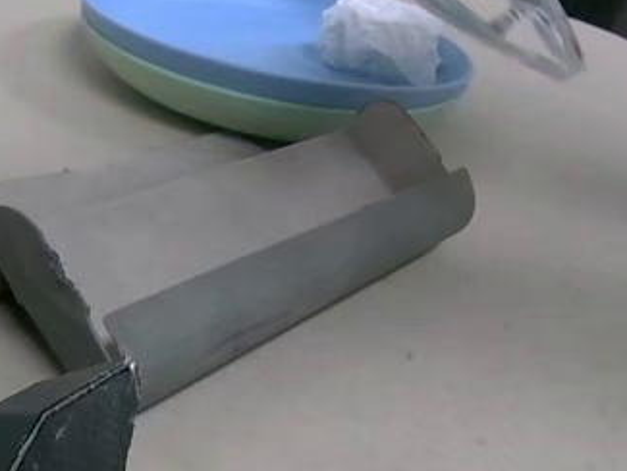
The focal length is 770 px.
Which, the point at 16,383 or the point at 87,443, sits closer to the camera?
the point at 87,443

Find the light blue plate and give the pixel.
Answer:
[240, 8]

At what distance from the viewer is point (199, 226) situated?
0.645 ft

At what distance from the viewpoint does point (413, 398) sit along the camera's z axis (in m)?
0.192

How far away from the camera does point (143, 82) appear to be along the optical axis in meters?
0.295

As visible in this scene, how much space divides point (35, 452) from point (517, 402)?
0.156 m

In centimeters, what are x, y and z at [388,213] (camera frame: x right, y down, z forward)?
(2.3, -0.6, 23.3)

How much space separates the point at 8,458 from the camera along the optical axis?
0.066 m

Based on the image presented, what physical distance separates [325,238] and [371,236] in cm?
2.0

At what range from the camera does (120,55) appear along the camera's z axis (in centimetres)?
29.5

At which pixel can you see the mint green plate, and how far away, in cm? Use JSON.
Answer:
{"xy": [222, 99], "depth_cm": 28.2}

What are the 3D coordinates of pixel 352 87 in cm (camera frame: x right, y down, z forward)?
(1.4, -5.2, 28.0)

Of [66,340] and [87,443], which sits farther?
[66,340]

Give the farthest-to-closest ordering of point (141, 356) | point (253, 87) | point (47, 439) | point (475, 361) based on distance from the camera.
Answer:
point (253, 87) > point (475, 361) > point (141, 356) > point (47, 439)

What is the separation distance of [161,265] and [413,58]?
7.71 inches

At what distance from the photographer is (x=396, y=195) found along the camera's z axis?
0.785ft

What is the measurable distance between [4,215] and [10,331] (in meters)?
0.034

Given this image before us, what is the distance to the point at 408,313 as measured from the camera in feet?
0.743

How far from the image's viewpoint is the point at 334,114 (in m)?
0.284

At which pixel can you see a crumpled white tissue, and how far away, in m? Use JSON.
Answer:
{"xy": [379, 37], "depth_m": 0.338}
